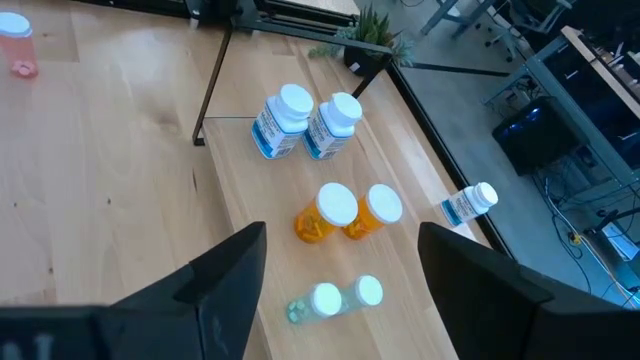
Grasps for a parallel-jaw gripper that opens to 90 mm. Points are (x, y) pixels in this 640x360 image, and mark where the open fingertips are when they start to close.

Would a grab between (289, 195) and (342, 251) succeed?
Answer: Yes

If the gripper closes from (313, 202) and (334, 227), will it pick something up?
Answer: No

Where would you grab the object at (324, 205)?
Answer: [[304, 190], [344, 239]]

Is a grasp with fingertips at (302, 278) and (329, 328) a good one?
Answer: Yes

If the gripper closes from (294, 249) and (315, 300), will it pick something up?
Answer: No

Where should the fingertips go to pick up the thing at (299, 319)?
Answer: [[302, 279], [322, 333]]

